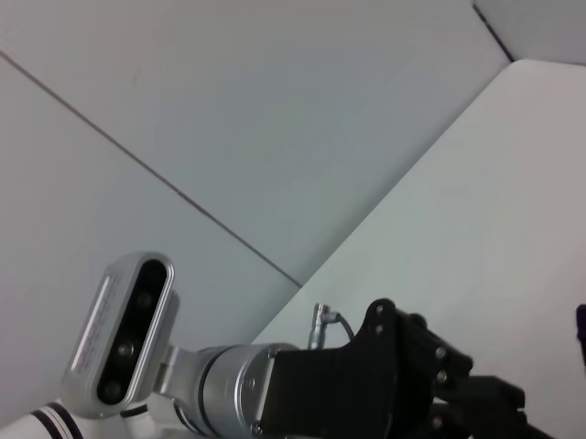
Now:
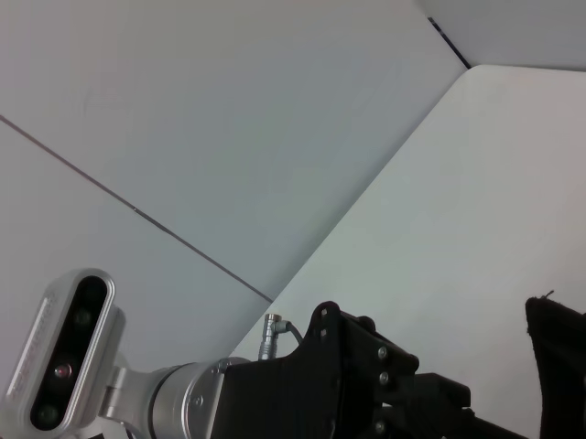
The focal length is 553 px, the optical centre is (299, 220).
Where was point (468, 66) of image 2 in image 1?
[512, 59]
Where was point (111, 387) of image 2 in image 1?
[165, 364]
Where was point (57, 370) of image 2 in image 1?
[120, 348]
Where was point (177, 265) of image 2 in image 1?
[212, 246]
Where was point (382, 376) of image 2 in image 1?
[440, 374]
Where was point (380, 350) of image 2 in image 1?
[438, 350]
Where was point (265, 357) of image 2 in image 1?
[314, 345]
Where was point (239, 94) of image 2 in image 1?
[281, 80]
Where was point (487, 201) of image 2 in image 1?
[527, 199]
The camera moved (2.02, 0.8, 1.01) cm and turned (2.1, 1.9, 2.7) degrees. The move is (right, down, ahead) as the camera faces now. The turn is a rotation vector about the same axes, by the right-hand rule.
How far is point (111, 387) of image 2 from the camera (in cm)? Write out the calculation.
Match in image 1: (165, 364)
Lens distortion: small
Without the rotation = (165, 364) rotated by (-2.1, -1.9, -2.7) degrees = (151, 394)
Disparity in x = 151 - 111 = 40 px
Pixels from centre = 151 - 299 = -148 px
Depth = (focal length * move right - pixels from centre * move ahead) / disparity = (553 * 2.02 - (-148) * 1.01) / 40 = (1117.06 - (-149.48)) / 40 = 1266.54 / 40 = 31.7 cm
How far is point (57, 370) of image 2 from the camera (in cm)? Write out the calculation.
Match in image 1: (120, 348)
Lens distortion: small
Without the rotation = (120, 348) rotated by (-2.1, -1.9, -2.7) degrees = (105, 380)
Disparity in x = 105 - 57 = 48 px
Pixels from centre = 105 - 299 = -194 px
Depth = (focal length * move right - pixels from centre * move ahead) / disparity = (553 * 2.02 - (-194) * 1.01) / 48 = (1117.06 - (-195.94)) / 48 = 1313 / 48 = 27.4 cm
